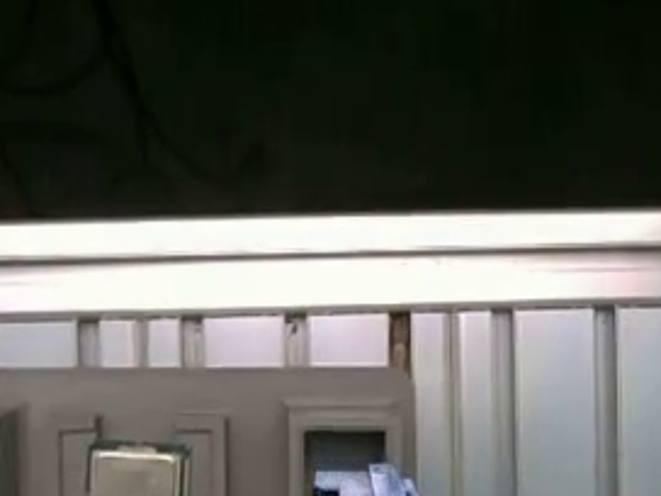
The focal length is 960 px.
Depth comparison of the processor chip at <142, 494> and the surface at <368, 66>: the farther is the surface at <368, 66>.
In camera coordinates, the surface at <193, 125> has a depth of 120 cm.
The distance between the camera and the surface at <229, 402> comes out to 36 cm.
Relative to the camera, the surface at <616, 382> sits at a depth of 37 cm.
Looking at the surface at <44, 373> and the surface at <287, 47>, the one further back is the surface at <287, 47>.
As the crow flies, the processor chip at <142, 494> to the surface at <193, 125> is 90 cm.
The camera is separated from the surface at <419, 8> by 121 cm.
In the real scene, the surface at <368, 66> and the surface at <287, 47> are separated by 10 cm, point to point.
